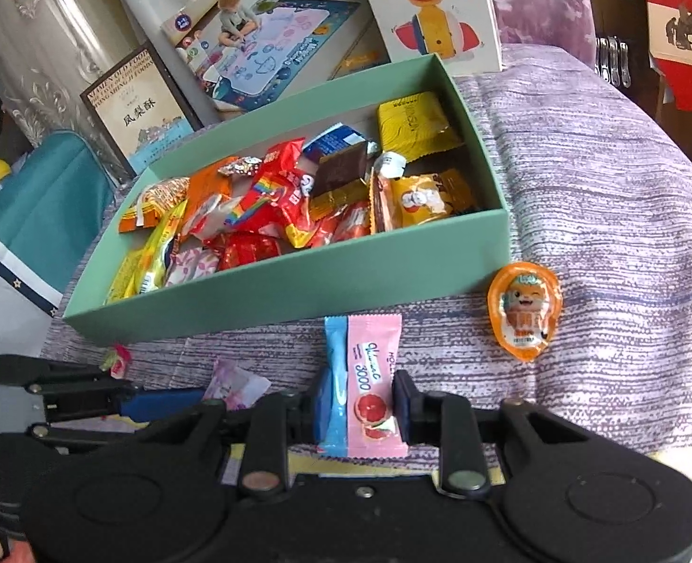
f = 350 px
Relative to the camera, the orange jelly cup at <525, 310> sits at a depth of 151 mm.
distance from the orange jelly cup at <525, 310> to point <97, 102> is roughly 709 mm
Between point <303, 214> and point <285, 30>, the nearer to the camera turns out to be point <303, 214>.
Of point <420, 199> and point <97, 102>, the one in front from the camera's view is point <420, 199>.
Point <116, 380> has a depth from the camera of 160 mm.
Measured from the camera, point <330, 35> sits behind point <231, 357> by 183 mm.
